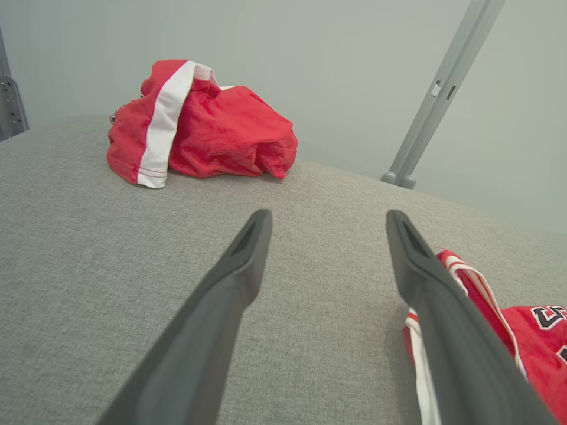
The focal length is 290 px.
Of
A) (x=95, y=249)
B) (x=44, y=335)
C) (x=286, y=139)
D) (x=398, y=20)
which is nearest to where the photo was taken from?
(x=44, y=335)

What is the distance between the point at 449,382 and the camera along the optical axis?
0.058m

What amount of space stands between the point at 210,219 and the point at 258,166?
98 mm

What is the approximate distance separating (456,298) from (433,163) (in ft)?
2.521

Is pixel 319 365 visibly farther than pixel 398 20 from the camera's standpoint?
No

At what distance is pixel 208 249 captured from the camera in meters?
0.255

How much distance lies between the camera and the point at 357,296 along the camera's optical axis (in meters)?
0.247

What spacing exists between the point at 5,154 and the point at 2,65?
0.537 meters

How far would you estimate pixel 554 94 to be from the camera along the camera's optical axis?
580mm

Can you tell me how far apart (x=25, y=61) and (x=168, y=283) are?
2.432 ft

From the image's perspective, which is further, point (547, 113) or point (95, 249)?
point (547, 113)

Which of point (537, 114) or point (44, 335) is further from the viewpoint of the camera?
point (537, 114)

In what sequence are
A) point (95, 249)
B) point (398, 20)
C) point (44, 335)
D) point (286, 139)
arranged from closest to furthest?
1. point (44, 335)
2. point (95, 249)
3. point (286, 139)
4. point (398, 20)

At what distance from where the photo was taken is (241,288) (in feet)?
0.275

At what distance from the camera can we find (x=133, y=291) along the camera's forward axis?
0.709 feet

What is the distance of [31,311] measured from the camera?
7.65 inches

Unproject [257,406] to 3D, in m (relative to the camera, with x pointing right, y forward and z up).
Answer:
(-0.015, 0.176, -0.116)

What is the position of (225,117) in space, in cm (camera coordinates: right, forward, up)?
(-6.4, 32.6, 10.5)

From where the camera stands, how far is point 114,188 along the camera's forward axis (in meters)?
0.294

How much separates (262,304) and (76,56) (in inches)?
28.22

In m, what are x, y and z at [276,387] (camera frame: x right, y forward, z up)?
(-0.004, 0.185, -0.110)

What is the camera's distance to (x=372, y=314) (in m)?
0.235

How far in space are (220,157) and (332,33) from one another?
448mm
